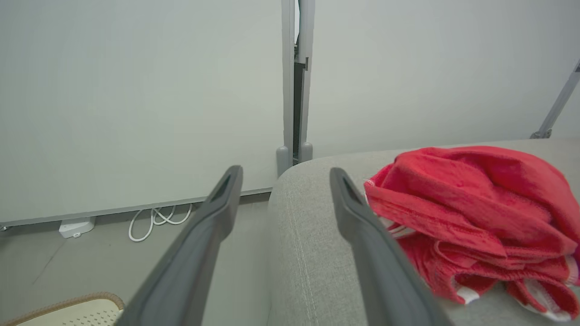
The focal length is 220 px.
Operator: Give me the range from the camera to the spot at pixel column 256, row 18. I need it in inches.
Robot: 20.0 inches
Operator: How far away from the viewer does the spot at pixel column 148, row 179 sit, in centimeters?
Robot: 67.3 centimeters
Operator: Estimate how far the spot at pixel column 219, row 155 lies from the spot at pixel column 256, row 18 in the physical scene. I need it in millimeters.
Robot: 385 millimeters
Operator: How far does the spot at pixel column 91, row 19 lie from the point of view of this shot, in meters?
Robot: 0.440 meters
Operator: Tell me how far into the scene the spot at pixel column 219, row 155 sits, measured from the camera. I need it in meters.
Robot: 0.681 meters
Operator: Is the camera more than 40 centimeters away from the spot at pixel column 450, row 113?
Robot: yes
